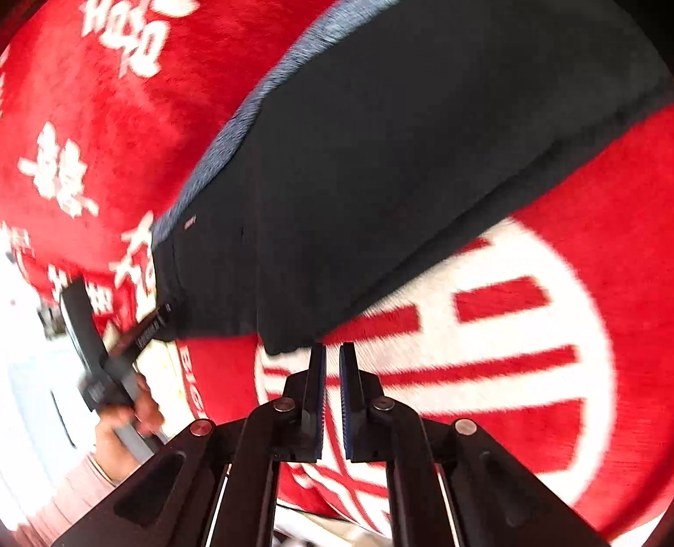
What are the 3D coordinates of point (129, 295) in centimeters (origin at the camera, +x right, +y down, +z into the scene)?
(-66.6, 6.3, 67.4)

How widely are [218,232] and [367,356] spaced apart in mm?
183

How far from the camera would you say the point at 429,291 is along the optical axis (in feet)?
0.407

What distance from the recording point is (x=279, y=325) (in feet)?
0.604

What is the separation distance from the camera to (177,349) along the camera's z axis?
1.023ft

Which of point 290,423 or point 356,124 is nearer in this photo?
point 290,423

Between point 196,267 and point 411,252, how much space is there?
0.234 m

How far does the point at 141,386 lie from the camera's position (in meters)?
0.242

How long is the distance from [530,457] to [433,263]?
11.8 centimetres

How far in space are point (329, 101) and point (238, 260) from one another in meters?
0.148

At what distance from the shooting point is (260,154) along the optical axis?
19.6cm

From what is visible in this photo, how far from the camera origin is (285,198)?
177mm

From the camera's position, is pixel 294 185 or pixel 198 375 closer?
pixel 294 185

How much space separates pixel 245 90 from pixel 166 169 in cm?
17.2

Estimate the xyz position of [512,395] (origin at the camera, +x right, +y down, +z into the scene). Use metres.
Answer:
(0.083, 0.056, 0.097)

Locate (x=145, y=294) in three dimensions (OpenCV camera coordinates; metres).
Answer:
(-0.403, 0.039, 0.462)

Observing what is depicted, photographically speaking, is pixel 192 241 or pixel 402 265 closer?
pixel 402 265

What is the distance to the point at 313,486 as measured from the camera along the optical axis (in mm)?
197

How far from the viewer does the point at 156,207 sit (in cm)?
39.5

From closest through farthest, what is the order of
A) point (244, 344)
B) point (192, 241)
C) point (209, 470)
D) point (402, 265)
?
point (209, 470), point (402, 265), point (244, 344), point (192, 241)

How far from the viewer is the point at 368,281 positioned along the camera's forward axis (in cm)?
14.3

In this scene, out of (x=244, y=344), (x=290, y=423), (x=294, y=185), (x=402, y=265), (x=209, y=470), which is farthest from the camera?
(x=244, y=344)

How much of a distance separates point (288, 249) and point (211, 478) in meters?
0.144
